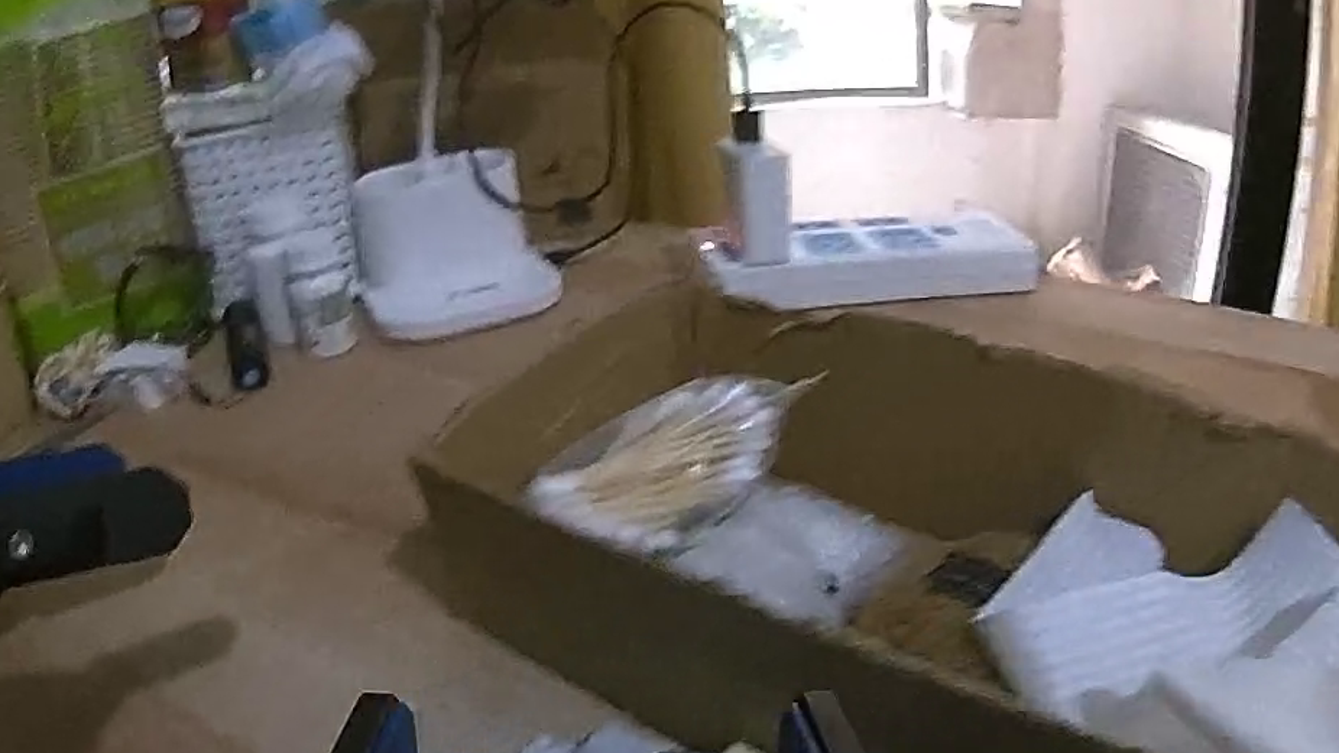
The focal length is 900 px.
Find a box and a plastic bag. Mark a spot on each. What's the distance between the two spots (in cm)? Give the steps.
Box: pixel (965, 441), depth ~ 25.1 cm
Plastic bag: pixel (660, 474), depth ~ 23.4 cm
Difference across the image ~ 9.4 cm
Depth difference = 25.1 - 23.4 = 1.7 cm
Distance = sqrt(difference across the image**2 + depth difference**2) = sqrt(9.4**2 + 1.7**2) = 9.6 cm
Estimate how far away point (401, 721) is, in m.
0.113
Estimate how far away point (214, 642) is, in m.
0.268
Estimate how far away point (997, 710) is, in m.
0.130
